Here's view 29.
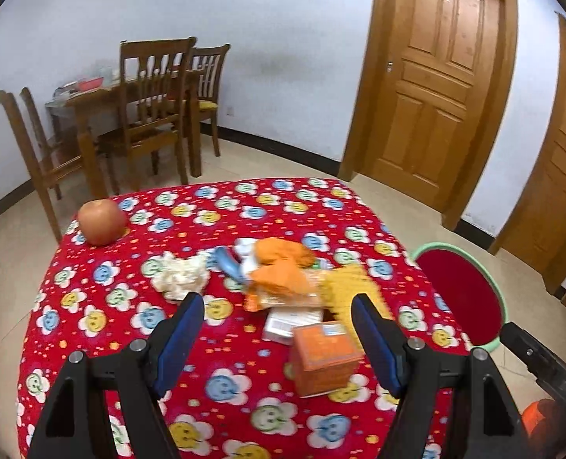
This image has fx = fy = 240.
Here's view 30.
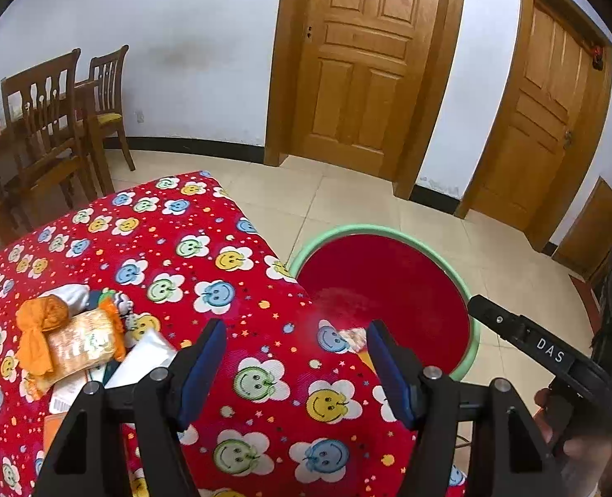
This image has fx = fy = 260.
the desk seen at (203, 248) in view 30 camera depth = 25cm
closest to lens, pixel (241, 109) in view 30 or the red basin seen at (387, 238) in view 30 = The red basin seen at (387, 238) in view 30
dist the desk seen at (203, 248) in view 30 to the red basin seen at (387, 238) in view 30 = 25cm
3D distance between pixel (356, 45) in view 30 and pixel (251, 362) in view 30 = 171cm
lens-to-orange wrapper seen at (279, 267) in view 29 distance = 21cm
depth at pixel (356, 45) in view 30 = 119cm
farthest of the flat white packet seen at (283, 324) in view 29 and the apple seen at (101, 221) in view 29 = The apple
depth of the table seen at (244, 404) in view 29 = 16cm
